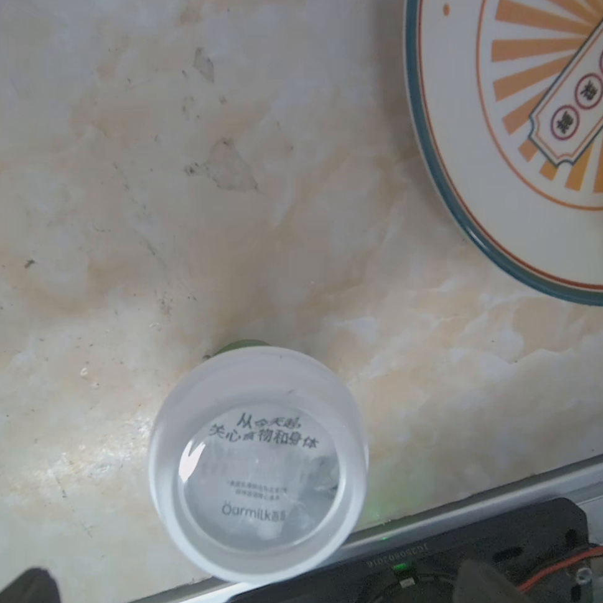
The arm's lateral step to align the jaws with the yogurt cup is 3 millimeters left.
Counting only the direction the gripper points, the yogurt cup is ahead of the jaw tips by 31 millimeters.
